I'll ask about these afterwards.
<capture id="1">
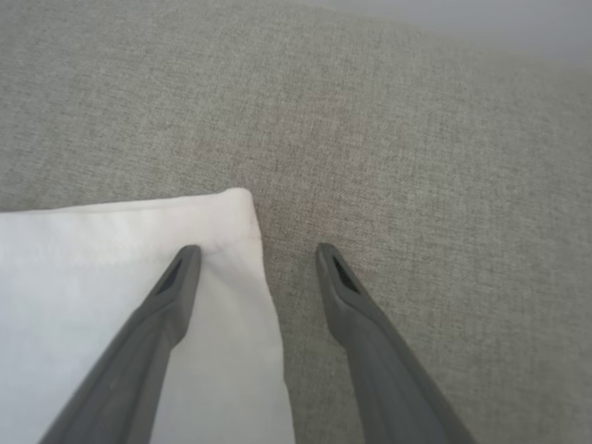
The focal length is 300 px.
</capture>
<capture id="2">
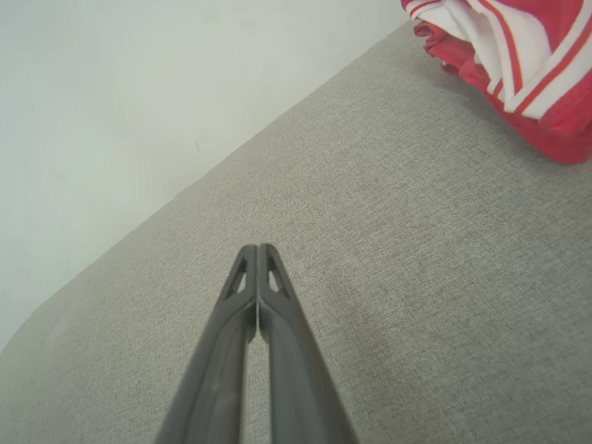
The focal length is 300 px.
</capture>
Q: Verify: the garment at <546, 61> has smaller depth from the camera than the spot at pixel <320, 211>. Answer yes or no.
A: yes
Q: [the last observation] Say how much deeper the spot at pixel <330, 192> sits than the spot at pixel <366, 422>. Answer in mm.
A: Estimated 107 mm.
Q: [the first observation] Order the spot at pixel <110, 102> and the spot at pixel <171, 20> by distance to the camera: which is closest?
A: The spot at pixel <110, 102> is nearer the lens.
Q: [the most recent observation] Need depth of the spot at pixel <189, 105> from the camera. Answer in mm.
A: 580 mm from the camera.
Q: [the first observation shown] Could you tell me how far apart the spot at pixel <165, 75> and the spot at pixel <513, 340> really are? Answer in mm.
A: Looks like 161 mm.
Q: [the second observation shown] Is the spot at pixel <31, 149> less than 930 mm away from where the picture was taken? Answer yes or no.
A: yes
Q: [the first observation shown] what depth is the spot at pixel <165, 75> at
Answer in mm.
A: Maybe 125 mm.
